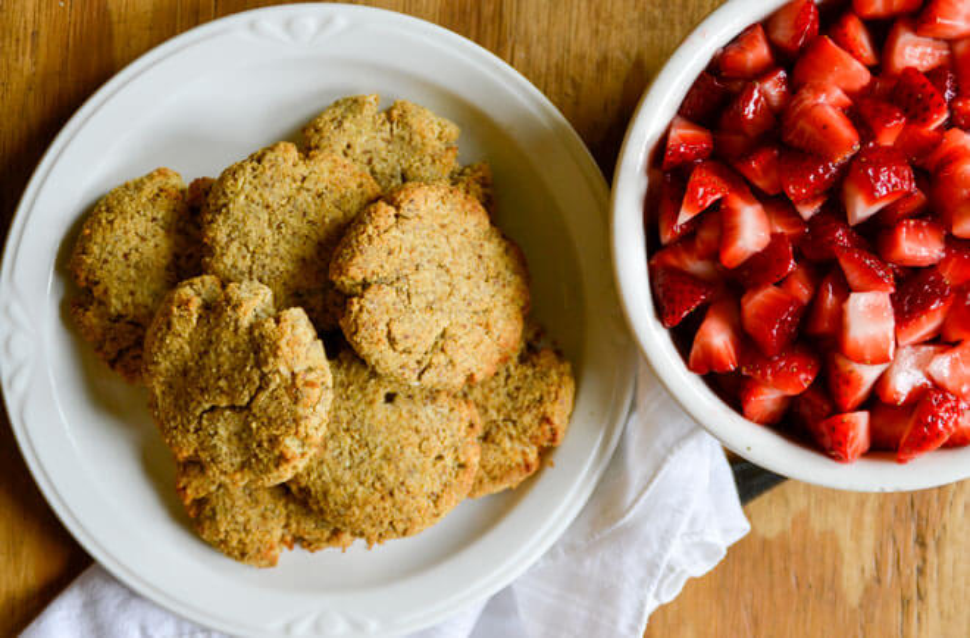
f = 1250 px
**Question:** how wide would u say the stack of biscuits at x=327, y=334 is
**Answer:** 17.0 centimeters.

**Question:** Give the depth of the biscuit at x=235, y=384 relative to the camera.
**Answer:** 41.6 centimeters.

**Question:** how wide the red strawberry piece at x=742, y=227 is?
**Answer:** 1.6 centimeters.

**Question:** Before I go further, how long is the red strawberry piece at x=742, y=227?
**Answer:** 2.6 centimeters.

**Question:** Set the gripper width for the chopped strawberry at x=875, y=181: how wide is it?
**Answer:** 2.5 centimeters.

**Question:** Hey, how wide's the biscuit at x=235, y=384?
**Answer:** 6.1 centimeters.

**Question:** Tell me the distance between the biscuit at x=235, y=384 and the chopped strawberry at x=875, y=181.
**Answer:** 21.5 centimeters.

